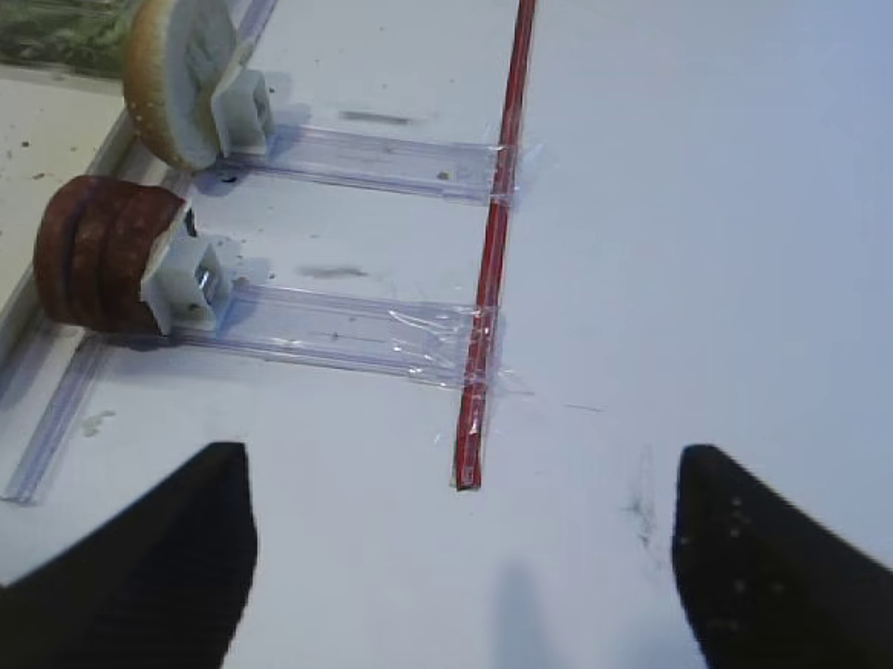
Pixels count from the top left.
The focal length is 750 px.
fingers to the red strip how far
Answer in a sentence. The gap from the gripper tips to the red strip is around 26.9 centimetres.
